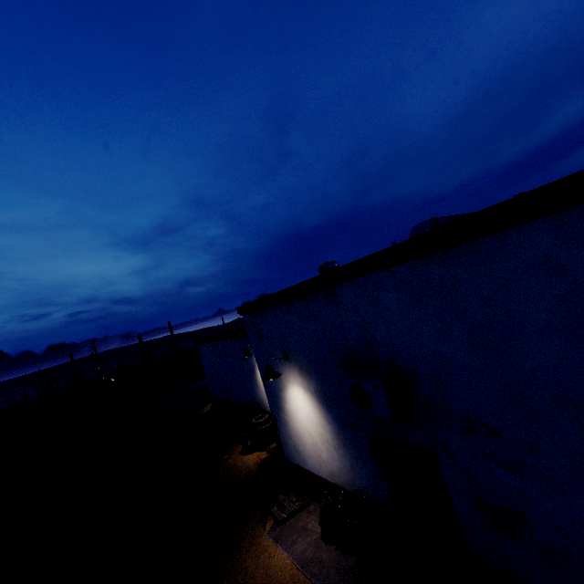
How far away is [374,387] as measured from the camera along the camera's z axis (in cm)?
414

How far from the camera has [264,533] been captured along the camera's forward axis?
653 cm

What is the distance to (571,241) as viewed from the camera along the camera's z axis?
251 cm

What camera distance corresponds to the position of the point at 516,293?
292cm

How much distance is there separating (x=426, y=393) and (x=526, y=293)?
1.84m

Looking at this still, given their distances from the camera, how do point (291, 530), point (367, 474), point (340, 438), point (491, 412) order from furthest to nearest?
point (291, 530) > point (340, 438) > point (367, 474) > point (491, 412)

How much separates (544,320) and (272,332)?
5.11 m

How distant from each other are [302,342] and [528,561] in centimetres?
422

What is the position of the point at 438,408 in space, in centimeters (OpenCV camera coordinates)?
(195, 155, 388)

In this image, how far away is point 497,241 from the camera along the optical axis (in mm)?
2943

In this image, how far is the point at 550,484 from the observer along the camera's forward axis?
3.04 meters

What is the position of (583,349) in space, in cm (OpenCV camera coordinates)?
(260, 51, 260)

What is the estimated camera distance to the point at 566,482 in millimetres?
2924

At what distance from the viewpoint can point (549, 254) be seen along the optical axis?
2646 millimetres

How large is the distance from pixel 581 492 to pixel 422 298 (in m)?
2.36

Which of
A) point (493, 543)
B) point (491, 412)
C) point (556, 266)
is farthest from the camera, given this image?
point (493, 543)

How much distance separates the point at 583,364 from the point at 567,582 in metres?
2.51

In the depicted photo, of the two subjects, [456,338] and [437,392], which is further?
[437,392]

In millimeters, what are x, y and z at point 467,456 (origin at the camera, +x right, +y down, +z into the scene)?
(2225, 2087, 3699)

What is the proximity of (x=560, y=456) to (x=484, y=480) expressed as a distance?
1011 mm

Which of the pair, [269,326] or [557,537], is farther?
[269,326]

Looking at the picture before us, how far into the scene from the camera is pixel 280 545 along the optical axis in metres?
6.06

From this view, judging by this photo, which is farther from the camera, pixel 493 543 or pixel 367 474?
pixel 367 474
